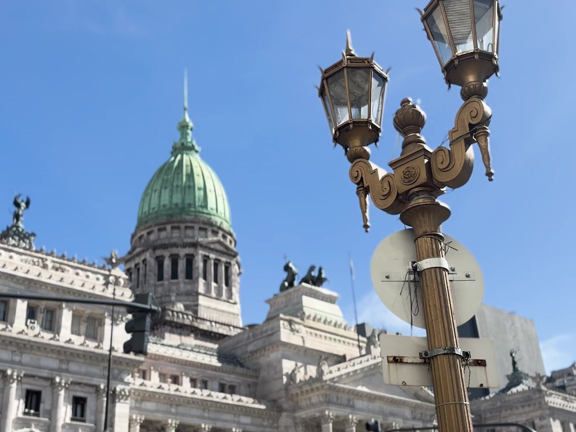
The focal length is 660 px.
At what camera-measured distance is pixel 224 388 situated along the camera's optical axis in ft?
197

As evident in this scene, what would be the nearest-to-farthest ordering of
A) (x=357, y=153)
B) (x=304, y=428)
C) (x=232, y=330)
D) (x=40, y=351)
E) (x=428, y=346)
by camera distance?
(x=428, y=346) < (x=357, y=153) < (x=40, y=351) < (x=304, y=428) < (x=232, y=330)

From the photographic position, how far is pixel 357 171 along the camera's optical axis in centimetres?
1003

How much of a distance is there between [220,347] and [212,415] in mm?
15257

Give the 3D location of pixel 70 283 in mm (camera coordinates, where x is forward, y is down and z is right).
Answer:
(49177, 5075, -16461)

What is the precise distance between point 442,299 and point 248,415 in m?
51.0

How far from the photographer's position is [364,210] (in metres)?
10.1

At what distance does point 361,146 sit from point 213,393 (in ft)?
159

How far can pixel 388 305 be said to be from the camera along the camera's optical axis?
29.5 feet

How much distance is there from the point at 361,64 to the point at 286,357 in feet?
176

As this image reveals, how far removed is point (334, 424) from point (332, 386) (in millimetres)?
5454

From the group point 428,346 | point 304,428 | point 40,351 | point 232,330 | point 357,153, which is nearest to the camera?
point 428,346

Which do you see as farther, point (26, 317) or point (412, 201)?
point (26, 317)

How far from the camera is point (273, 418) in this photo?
190ft

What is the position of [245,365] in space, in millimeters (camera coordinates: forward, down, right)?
(64116, 14574, -4136)

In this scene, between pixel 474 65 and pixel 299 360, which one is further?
pixel 299 360

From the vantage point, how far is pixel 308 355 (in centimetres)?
6358

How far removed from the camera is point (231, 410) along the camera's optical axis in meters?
55.5

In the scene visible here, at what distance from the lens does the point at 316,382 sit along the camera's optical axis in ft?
187

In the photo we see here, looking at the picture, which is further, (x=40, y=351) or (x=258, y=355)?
(x=258, y=355)

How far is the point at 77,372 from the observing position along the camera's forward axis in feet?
151

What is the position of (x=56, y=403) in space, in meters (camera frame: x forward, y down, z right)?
(44.11, 12.72, -15.68)

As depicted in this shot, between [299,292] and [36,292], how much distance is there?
102 feet
